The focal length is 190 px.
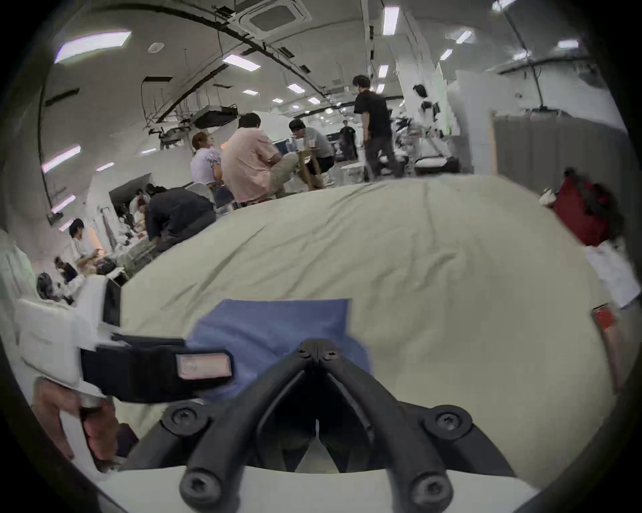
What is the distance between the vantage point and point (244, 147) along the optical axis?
48.43 inches

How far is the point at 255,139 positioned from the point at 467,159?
301.2cm

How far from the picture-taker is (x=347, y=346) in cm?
20.3

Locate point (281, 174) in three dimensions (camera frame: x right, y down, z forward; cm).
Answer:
(-33.2, -68.7, 146.2)

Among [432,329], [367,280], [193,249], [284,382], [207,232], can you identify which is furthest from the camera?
[207,232]

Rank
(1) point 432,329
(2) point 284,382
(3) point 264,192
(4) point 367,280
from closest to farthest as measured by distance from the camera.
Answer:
1. (2) point 284,382
2. (1) point 432,329
3. (4) point 367,280
4. (3) point 264,192

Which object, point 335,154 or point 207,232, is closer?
point 207,232

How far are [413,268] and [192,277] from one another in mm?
551

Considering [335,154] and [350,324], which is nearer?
[350,324]

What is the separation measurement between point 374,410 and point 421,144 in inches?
146.52

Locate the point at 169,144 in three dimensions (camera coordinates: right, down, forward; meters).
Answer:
(-5.103, -3.787, 4.315)

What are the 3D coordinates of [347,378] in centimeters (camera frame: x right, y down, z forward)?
(1.1, 5.0, 6.8)

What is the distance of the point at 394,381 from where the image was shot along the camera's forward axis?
156 millimetres

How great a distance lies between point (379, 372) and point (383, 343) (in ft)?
0.12

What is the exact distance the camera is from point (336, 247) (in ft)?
1.36

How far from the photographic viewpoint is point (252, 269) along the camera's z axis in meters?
0.42

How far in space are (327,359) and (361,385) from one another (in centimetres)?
2.3

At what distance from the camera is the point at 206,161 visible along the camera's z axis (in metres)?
1.43

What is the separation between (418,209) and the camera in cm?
49.3

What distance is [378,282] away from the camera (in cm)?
29.0

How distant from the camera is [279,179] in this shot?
1.47 metres

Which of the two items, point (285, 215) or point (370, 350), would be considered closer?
point (370, 350)

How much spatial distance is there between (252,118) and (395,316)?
180.3 centimetres
